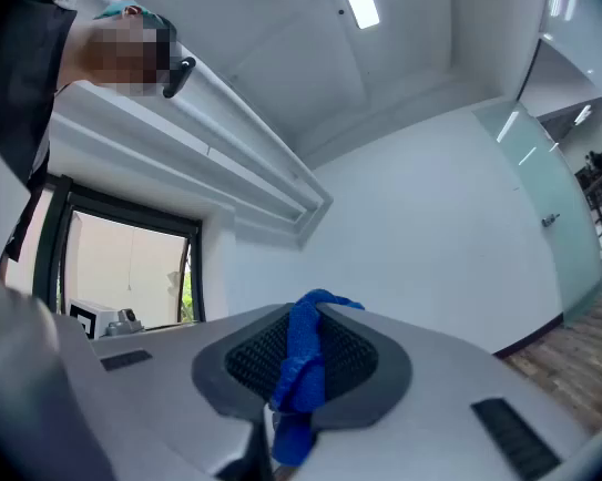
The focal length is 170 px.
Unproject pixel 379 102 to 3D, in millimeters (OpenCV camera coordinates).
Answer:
(1069, -1865, 1700)

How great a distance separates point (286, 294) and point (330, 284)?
454mm

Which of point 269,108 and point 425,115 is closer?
point 425,115

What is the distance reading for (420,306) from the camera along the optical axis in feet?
3.950

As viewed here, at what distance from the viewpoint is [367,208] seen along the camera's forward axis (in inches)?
62.15

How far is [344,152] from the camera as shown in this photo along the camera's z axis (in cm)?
186.9

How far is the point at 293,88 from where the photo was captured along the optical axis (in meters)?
1.598

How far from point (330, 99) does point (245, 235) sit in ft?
7.021

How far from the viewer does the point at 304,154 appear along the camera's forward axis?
7.219ft

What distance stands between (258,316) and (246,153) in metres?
1.112

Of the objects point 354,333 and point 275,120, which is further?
point 275,120

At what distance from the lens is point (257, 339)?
0.069m

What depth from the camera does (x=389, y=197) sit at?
1.480 m

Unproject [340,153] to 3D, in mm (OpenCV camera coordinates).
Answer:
(498, -1087, 1891)

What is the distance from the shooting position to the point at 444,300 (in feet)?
3.652

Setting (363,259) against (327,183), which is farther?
(327,183)

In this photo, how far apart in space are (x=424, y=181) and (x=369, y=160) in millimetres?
628

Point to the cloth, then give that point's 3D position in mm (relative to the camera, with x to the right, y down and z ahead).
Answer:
(297,369), at (-2, 73, 83)
